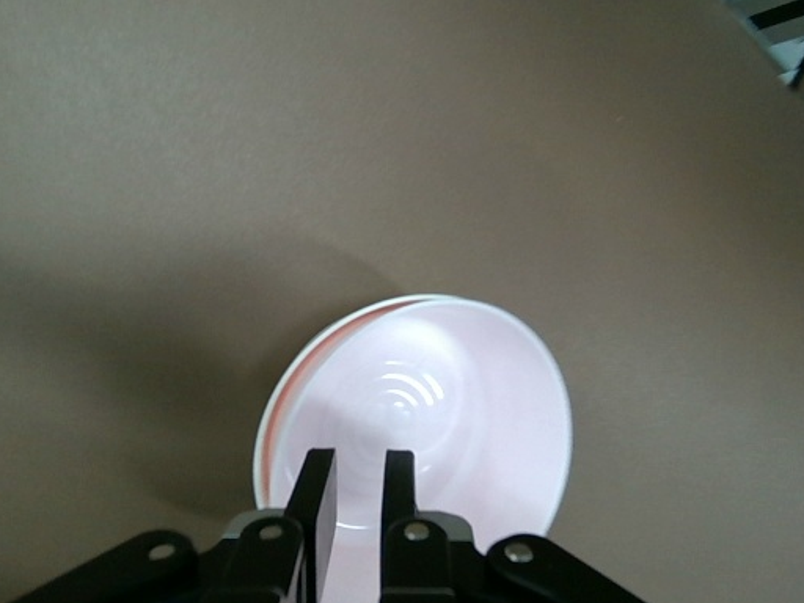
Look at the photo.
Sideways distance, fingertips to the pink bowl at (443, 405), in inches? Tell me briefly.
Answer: Around 1.2 inches right.
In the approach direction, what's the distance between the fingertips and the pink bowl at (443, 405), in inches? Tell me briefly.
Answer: I'd say 3.9 inches.
